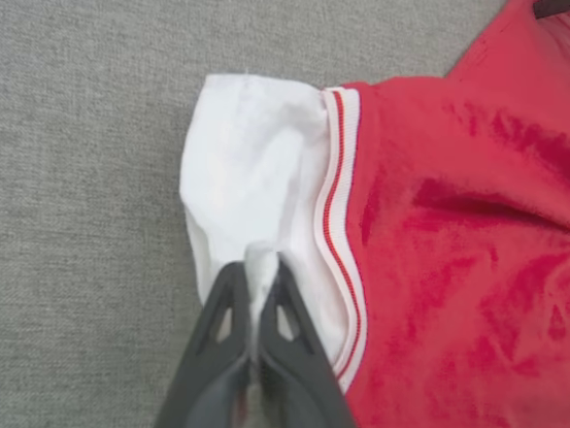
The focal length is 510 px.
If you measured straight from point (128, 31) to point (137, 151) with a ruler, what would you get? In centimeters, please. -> Approx. 4.6 cm.
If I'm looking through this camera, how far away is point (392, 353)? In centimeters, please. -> Approx. 19.7 cm.
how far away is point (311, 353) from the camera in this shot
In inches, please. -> Approx. 3.1 in.
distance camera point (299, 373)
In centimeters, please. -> Approx. 7.4 cm.
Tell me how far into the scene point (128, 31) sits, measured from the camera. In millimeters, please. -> Approx. 181 mm.
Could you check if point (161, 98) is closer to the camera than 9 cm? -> No.
